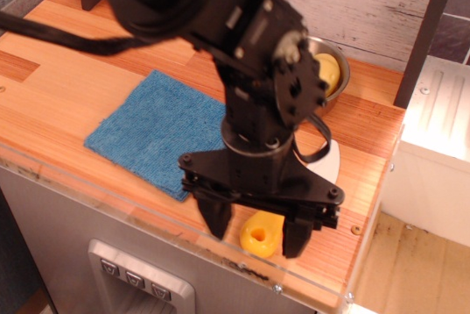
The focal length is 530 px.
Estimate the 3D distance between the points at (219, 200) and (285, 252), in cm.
5.6
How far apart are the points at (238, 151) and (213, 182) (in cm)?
6.1
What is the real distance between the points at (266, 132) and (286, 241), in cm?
9.7
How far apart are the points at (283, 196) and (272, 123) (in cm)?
6.1
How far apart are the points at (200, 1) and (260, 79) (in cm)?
7.2
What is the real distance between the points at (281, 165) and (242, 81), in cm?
6.8
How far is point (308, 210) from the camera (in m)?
0.321
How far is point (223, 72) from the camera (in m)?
0.281
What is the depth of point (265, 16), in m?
0.216
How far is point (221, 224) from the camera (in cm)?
36.3
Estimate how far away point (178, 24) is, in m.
0.178
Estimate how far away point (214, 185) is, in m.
0.340
